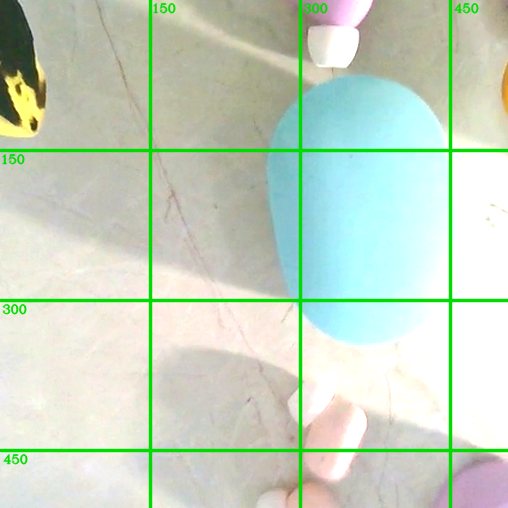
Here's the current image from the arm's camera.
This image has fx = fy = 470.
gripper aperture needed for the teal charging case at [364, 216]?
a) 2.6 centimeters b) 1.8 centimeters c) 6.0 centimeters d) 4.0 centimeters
d) 4.0 centimeters
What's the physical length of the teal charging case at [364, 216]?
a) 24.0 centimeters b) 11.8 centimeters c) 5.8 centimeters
c) 5.8 centimeters
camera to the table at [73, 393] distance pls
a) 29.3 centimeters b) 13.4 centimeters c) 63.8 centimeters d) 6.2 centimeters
b) 13.4 centimeters
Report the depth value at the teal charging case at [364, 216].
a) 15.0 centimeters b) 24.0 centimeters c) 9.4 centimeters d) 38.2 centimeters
c) 9.4 centimeters
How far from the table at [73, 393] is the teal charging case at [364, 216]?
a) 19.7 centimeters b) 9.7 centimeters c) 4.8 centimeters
b) 9.7 centimeters
